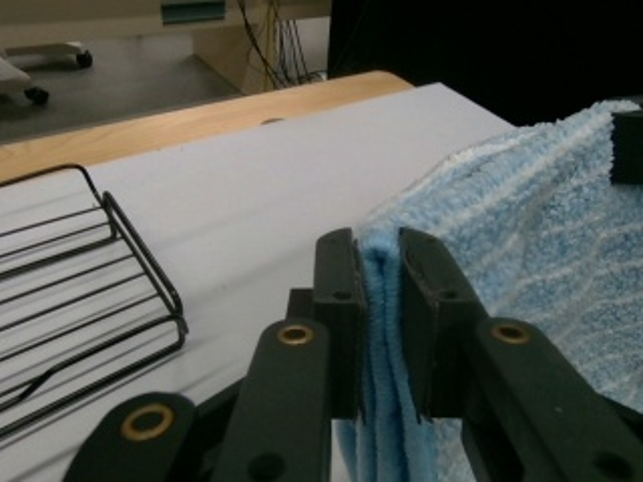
What's the range from the camera to pixel 406,344?
A: 8.4 cm
B: 2.2 cm
C: 4.3 cm
A
Is pixel 189,61 more remote from the camera than pixel 607,177?
A: No
B: Yes
B
Okay, how far behind pixel 553,173 does pixel 207,63 sit?
A: 186.8 cm
B: 88.0 cm
C: 396.6 cm
A
Compare the depth of pixel 81,346 and pixel 605,346; which is closer to the camera?
A: pixel 605,346
B: pixel 81,346
A
what's the real distance pixel 605,346 to pixel 81,346
A: 26.1 cm
B: 55.2 cm
A
